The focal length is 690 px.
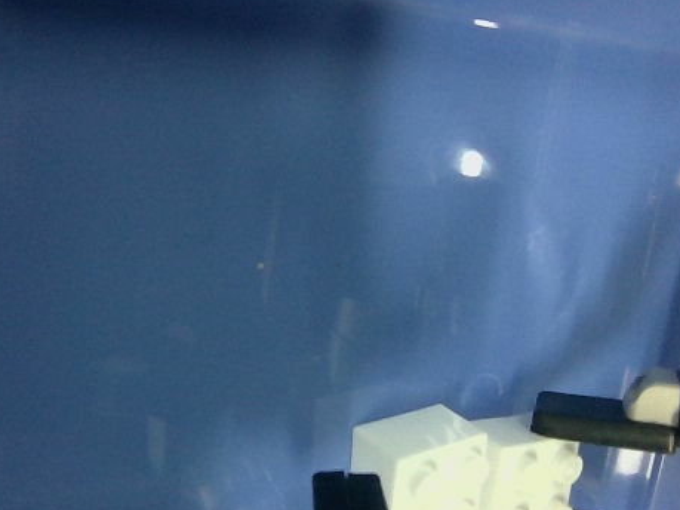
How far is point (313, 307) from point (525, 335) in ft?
0.27

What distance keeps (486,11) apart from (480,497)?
0.13 m

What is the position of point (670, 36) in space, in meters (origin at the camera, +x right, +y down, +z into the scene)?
(0.101, -0.067, 0.219)

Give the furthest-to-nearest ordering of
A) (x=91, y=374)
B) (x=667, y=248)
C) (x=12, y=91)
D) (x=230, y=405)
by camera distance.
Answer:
(x=667, y=248)
(x=230, y=405)
(x=91, y=374)
(x=12, y=91)

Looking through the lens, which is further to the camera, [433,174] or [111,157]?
[433,174]

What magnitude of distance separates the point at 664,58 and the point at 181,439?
0.19 m

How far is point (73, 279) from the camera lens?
0.14m

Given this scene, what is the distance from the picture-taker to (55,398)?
5.46 inches

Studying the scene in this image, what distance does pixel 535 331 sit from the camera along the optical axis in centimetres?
22.4

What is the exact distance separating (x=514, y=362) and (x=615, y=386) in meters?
0.06

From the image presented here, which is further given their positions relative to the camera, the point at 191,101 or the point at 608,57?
the point at 608,57

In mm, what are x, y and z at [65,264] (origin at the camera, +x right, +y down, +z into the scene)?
(-55, 2, 134)

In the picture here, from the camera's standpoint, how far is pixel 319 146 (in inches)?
6.34

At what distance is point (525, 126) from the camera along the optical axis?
19.9 cm

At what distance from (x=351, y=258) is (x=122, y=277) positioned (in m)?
0.06

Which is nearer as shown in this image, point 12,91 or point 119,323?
point 12,91

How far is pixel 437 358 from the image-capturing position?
201 millimetres

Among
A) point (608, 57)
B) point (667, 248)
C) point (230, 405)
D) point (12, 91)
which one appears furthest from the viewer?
point (667, 248)

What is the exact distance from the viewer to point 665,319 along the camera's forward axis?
26.8cm

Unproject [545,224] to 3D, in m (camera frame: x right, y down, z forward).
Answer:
(0.062, -0.009, 0.214)

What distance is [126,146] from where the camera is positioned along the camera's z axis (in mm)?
135

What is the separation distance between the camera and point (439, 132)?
0.18 meters
